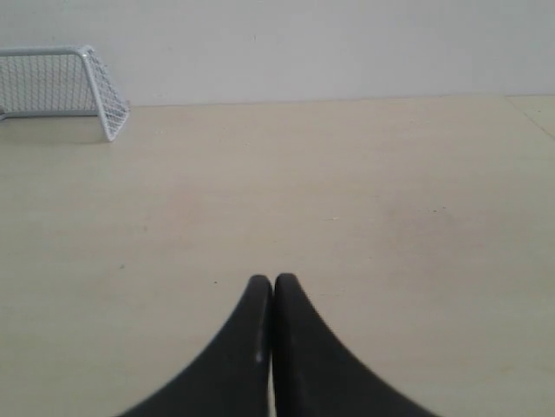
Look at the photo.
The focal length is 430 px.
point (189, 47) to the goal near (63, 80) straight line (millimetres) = 185
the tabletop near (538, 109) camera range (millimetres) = 623
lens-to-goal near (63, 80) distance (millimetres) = 615
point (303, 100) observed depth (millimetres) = 668
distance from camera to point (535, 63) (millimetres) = 632
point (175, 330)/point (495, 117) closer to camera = point (175, 330)
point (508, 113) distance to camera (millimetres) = 619
